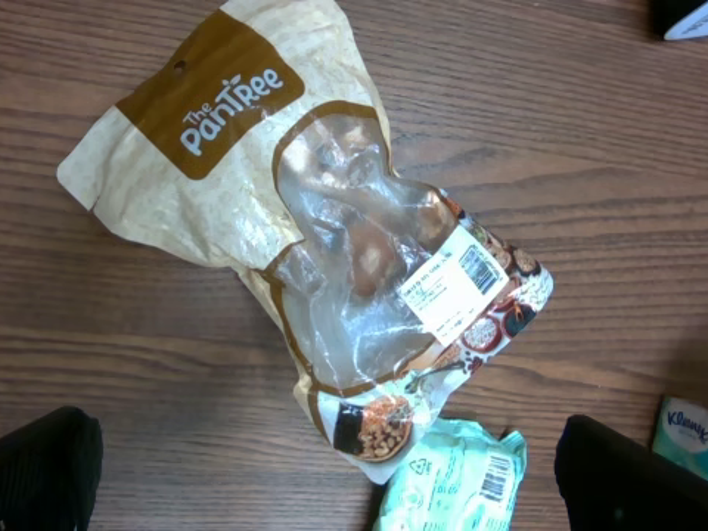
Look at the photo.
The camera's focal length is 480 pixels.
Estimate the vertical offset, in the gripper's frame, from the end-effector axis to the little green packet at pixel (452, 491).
down 15 centimeters

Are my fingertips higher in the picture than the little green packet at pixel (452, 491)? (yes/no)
yes

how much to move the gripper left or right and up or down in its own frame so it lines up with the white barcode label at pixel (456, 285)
right 6 centimeters and down 4 centimeters

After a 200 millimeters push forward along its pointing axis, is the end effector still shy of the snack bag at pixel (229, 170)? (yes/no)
no

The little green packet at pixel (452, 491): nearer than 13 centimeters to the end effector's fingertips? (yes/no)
no

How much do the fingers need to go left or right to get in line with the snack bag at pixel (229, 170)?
left 4 centimeters

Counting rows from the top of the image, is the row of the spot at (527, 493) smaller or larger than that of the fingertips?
larger

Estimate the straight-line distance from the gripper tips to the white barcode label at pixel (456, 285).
15 centimeters

